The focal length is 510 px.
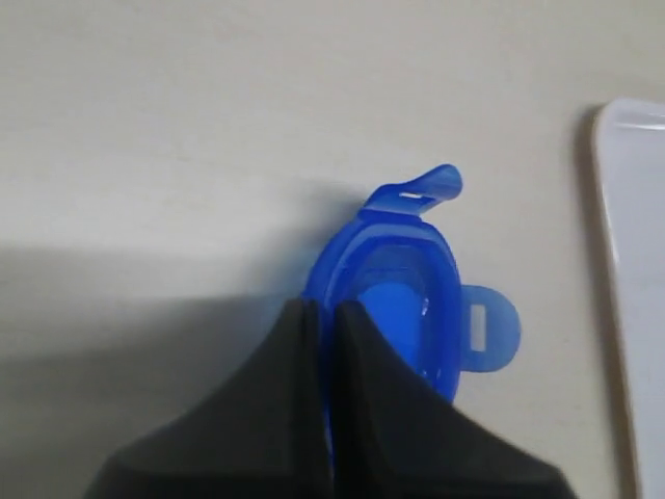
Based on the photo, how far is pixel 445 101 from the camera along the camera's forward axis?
0.221 meters

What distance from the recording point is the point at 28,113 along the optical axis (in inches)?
5.51

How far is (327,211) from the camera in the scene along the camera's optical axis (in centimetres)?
18.4

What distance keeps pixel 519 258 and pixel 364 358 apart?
162 millimetres

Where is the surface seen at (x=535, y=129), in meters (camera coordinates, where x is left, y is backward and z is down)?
(-0.100, -0.250, -0.047)

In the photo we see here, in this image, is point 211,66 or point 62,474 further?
point 211,66

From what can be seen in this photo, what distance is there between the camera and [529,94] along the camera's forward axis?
0.825 ft

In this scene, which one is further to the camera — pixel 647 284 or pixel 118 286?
pixel 647 284

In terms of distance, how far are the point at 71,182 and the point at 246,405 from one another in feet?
0.324

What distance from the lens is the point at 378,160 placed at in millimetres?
199

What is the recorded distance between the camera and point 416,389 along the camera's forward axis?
8.3cm

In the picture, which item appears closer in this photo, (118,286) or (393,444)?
(393,444)

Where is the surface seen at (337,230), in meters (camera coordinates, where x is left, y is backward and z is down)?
(-0.002, -0.185, 0.002)

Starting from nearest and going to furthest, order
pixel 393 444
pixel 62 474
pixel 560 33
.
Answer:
pixel 393 444 < pixel 62 474 < pixel 560 33

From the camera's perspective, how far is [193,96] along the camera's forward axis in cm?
16.4

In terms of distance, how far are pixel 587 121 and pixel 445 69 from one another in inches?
3.93

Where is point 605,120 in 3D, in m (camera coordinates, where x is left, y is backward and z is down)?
(-0.145, -0.272, -0.056)

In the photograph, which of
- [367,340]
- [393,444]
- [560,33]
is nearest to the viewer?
[393,444]

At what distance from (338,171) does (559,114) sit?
0.140m

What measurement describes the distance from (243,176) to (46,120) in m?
0.058

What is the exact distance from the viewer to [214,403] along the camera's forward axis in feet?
0.247

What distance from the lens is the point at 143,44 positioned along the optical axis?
0.521ft

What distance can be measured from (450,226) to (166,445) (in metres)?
0.170
